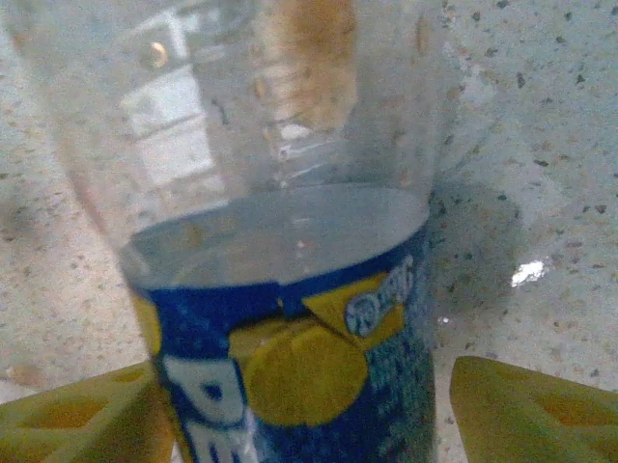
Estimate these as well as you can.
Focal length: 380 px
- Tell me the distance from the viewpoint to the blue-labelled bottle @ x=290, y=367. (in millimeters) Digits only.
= 55
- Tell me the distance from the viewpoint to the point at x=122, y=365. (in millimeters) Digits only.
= 139
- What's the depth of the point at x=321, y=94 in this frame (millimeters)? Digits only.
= 94
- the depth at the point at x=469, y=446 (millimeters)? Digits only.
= 84
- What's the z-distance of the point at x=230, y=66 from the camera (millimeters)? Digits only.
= 96
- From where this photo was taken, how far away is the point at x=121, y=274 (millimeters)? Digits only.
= 125
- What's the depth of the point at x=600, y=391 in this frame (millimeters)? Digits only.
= 70
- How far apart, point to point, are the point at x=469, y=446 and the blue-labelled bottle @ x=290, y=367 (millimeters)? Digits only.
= 56
